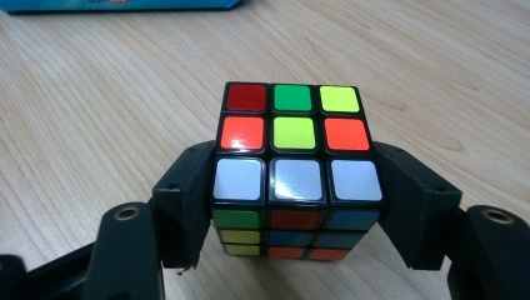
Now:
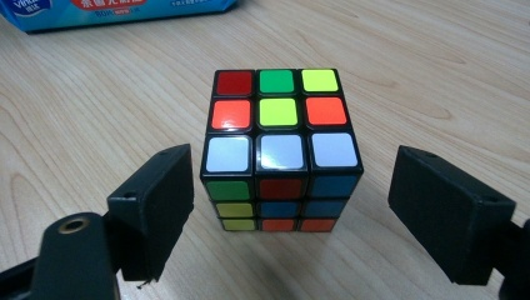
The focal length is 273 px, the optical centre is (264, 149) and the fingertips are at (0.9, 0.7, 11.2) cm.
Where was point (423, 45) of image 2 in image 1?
[435, 66]
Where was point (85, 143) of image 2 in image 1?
[68, 149]
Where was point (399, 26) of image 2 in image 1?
[412, 43]
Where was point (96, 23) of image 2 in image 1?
[88, 9]
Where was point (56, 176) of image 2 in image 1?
[33, 187]
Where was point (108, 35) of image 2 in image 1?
[100, 24]
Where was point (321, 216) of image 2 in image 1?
[334, 247]
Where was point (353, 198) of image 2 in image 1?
[371, 232]
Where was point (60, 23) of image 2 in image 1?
[47, 5]
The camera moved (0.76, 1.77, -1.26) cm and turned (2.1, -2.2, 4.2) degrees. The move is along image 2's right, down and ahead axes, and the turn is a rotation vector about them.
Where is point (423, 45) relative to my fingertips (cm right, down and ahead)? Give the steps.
In image 1: (435, 66)
Lens distortion: small
Corrected for the turn = (435, 66) rotated by (-2.1, 2.2, -4.2) degrees = (442, 62)
Shift in x = 442 - 423 = 19 px
Pixels from centre = 442 - 264 = 178 px
Depth = (focal length · move right - pixels from centre · move ahead) / shift = (273 · 0.76 - 178 · (-1.26)) / 19 = (207.48 - (-224.28)) / 19 = 431.76 / 19 = 22.7 cm
Right of the camera ≈ 13.3 cm
Down from the camera ≈ -8.8 cm
From the fingertips = (right, down, depth) - fingertips = (13.3, -8.8, 22.7) - (0.9, 0.7, 11.2) = (12.4, -9.5, 11.5) cm
Would closing now pinch that exact spot? no
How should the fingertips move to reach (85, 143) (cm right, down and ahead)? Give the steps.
In image 1: (68, 149)
Lens distortion: small
Corrected for the turn = (68, 149) rotated by (-2.1, 2.2, -4.2) degrees = (84, 173)
Shift in y = 173 - 143 = 30 px
Pixels from centre = 173 - 149 = 24 px
Depth = (focal length · move down - pixels from centre · move ahead) / shift = (273 · 1.77 - 24 · (-1.26)) / 30 = (483.21 - (-30.24)) / 30 = 513.45 / 30 = 17.1 cm
Right of the camera = (x - centre x) · depth / focal length = (85 - 264) · 17.1 / 273 = -11.2 cm
Down from the camera = (y - centre y) · depth / focal length = (143 - 149) · 17.1 / 273 = -0.4 cm
From the fingertips = (right, down, depth) - fingertips = (-11.2, -0.4, 17.1) - (0.9, 0.7, 11.2) = (-12.1, -1.1, 5.9) cm
Would closing now pinch that exact spot? no
